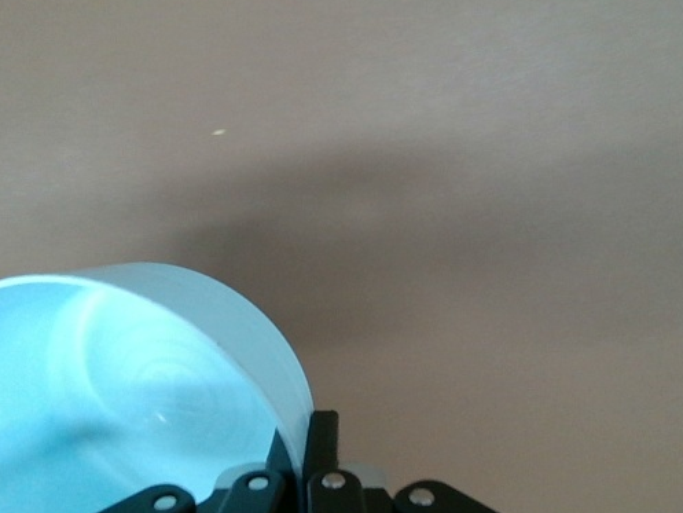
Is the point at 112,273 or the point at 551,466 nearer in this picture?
the point at 112,273

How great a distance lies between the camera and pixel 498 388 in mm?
369

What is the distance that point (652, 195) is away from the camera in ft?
1.065

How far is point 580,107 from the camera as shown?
12.52 inches

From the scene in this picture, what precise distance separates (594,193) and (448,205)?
0.295ft

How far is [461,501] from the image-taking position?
10.9 centimetres

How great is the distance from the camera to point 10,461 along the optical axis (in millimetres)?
158

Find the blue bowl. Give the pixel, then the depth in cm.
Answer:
(81, 424), 17.8 cm

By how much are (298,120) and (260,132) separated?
0.027 meters

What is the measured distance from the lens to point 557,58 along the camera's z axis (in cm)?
31.3

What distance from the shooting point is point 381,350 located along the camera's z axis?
1.221 feet

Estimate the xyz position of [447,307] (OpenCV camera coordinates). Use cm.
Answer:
(7.1, 3.4, 35.9)

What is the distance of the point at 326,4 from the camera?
0.323 metres

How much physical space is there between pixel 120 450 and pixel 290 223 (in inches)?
7.98

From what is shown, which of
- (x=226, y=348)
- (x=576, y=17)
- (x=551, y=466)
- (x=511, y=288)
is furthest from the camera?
(x=551, y=466)

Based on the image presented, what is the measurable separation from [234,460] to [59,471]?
0.055 m

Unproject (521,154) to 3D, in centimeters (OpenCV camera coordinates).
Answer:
(11.2, -6.3, 32.9)

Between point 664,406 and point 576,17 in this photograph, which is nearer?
point 576,17
